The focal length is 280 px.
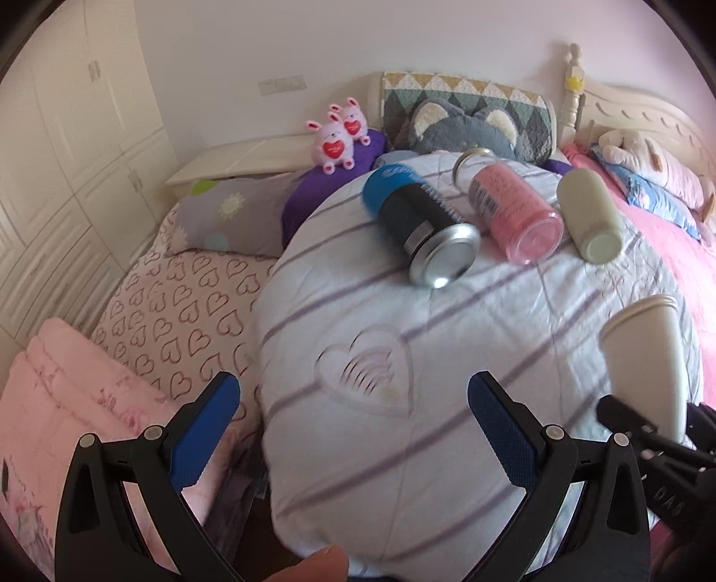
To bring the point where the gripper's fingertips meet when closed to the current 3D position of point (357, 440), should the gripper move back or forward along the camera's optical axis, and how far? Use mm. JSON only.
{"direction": "forward", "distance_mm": 23}

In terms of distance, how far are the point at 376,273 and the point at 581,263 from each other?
234 millimetres

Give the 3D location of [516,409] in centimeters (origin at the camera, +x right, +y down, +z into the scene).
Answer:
(5.7, 4.0, 7.8)

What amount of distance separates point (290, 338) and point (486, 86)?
116.4 cm

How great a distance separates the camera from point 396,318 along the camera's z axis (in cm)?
20.7

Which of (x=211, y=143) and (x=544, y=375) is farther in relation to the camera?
(x=211, y=143)

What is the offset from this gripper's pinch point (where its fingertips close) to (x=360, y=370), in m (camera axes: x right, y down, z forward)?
(0.006, 0.016, 0.053)

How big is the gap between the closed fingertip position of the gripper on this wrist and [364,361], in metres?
0.06

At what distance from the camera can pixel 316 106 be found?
44.26 inches

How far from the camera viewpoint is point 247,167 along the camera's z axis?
1.09m

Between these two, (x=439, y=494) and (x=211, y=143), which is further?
(x=211, y=143)

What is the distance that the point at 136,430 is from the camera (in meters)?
0.38

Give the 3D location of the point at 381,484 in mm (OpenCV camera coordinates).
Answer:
(17, 112, 135)

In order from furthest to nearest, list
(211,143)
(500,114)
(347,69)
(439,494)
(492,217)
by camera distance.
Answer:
(211,143), (347,69), (500,114), (492,217), (439,494)

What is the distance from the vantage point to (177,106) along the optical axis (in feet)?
3.91

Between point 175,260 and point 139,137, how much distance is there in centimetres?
105.4

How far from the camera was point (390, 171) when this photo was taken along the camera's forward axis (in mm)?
240

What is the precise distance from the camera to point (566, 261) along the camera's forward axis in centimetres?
23.1

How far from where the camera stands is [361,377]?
180 mm

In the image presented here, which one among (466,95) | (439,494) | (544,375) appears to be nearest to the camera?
(439,494)

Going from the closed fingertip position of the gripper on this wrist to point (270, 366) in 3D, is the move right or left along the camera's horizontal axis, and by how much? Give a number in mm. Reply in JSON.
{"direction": "left", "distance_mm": 62}

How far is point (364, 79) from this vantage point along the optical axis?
96.5 cm

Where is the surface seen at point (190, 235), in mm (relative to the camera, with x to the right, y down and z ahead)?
(-674, -247, 996)

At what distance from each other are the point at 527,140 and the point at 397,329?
103.6cm

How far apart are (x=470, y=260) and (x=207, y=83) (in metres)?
1.73

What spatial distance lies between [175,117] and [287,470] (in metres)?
2.02

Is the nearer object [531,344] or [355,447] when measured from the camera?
[355,447]
